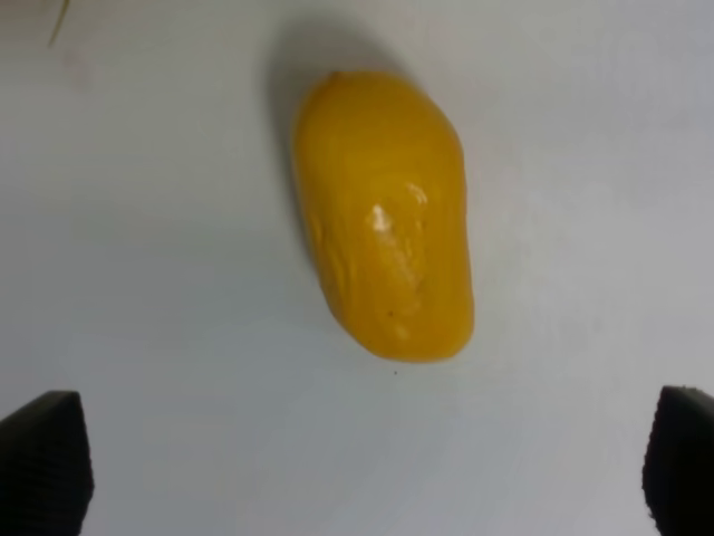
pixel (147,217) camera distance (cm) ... 27.6
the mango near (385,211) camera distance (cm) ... 22.3
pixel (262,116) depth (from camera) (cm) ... 26.4
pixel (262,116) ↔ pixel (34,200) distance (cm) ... 9.8
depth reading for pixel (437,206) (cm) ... 22.9
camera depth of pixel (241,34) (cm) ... 25.3
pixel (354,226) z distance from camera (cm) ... 22.4
